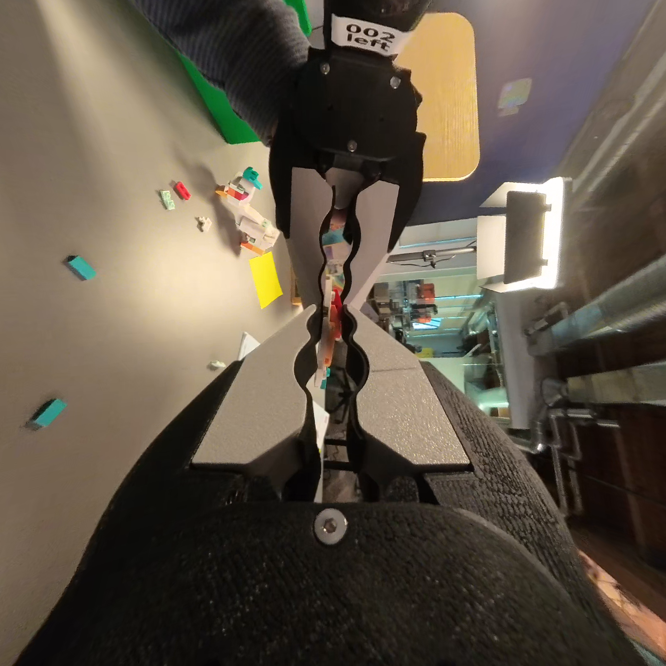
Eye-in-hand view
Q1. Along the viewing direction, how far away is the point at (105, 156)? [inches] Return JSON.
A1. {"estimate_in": 8.6}

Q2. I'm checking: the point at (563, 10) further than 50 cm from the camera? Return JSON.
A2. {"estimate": true}

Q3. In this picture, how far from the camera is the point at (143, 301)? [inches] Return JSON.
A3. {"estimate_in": 9.7}

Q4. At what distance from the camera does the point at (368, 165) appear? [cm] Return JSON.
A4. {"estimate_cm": 16.8}

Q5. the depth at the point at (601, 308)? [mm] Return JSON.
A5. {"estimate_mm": 2792}

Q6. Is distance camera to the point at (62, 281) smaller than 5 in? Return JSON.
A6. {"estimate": false}

